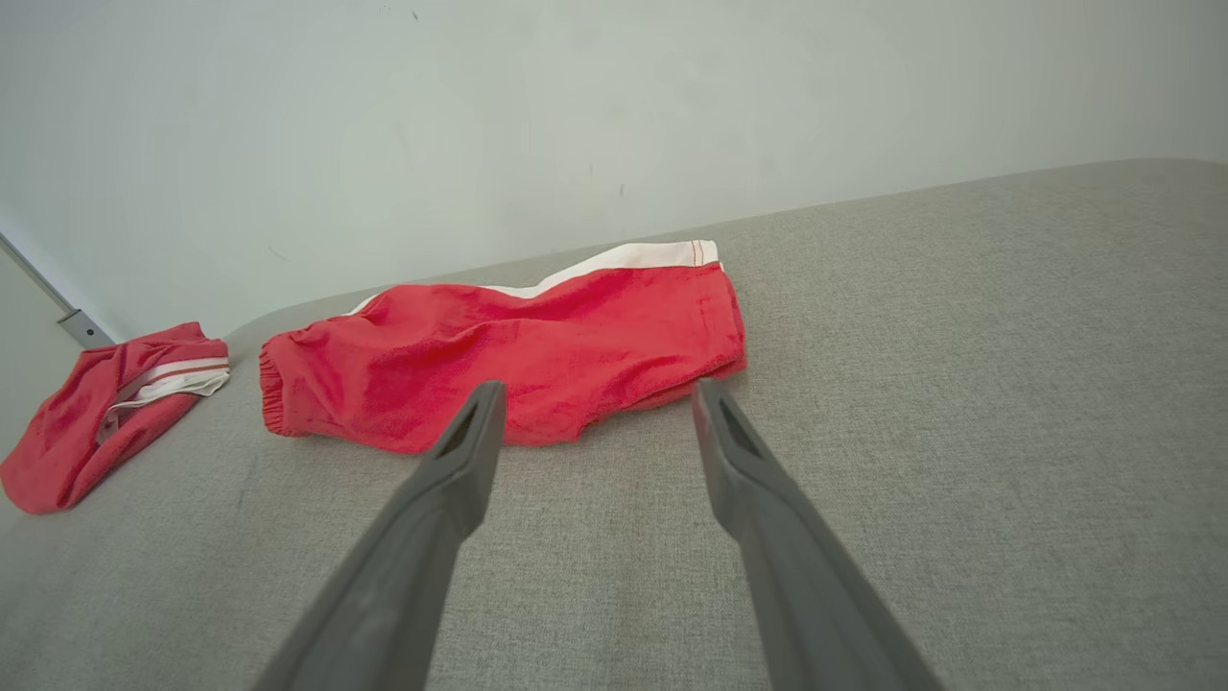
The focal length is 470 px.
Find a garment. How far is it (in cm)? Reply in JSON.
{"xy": [599, 342], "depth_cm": 24.8}
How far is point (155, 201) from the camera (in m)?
0.70
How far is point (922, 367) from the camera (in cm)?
22.0
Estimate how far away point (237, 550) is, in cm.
24.4
